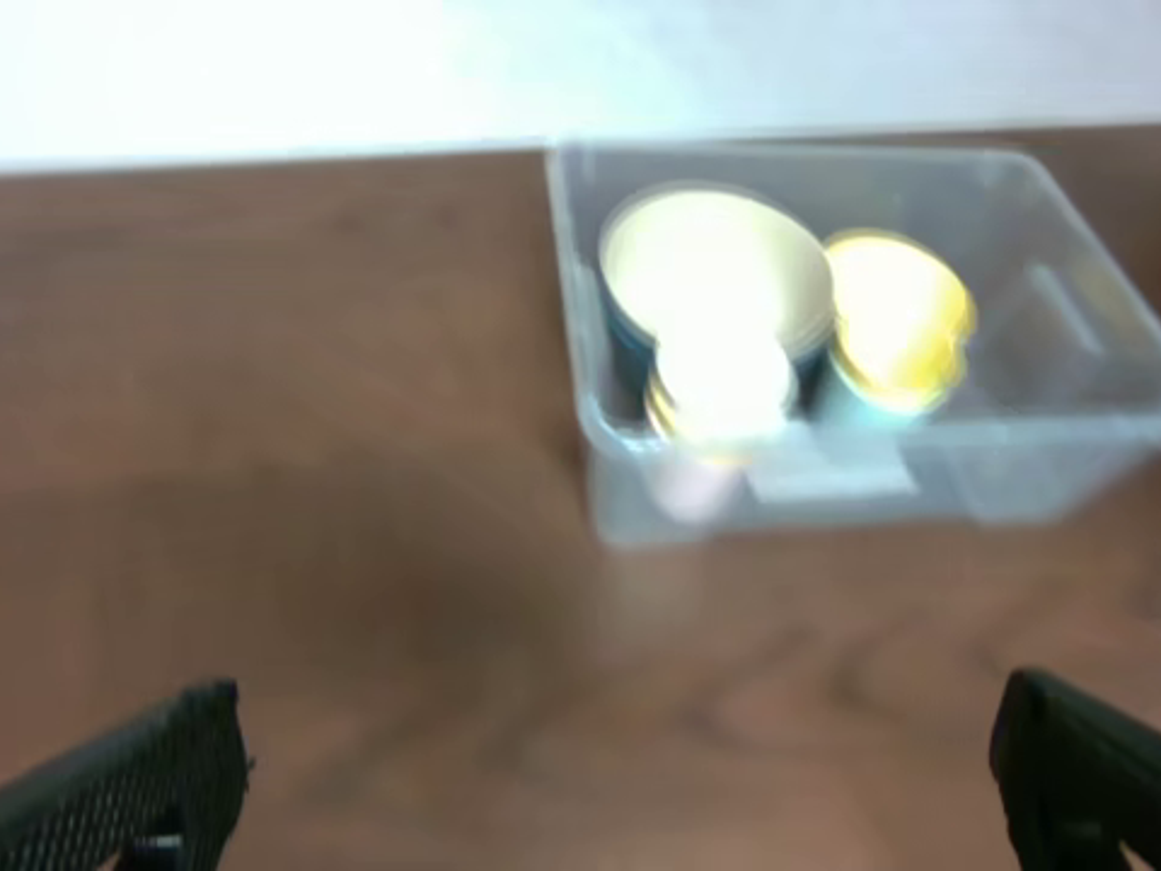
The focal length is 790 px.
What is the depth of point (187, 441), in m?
0.539
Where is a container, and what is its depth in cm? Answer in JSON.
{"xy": [1084, 395], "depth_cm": 54.7}
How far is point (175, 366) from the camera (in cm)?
57.8
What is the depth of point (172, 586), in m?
0.475
